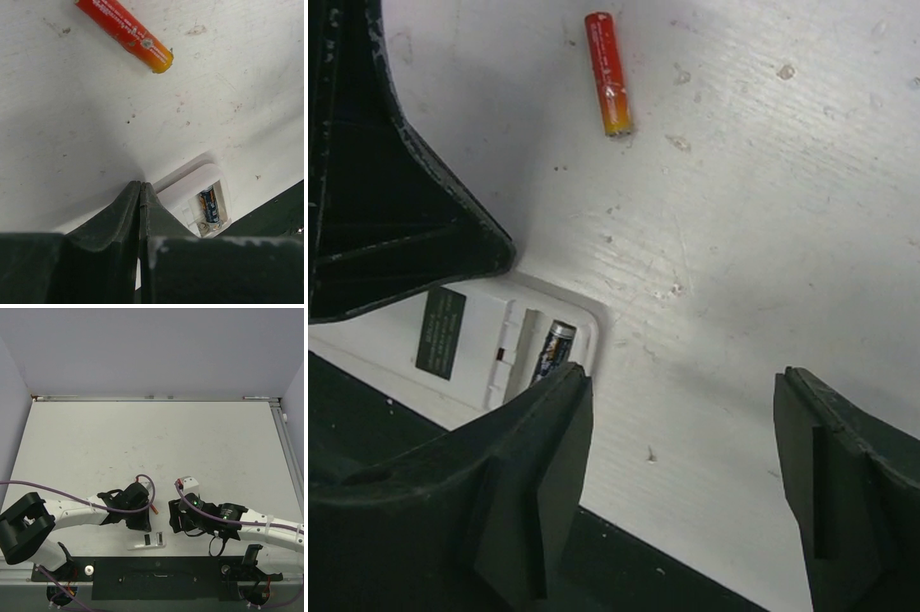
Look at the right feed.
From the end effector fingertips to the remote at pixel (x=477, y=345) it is 10.7 cm.
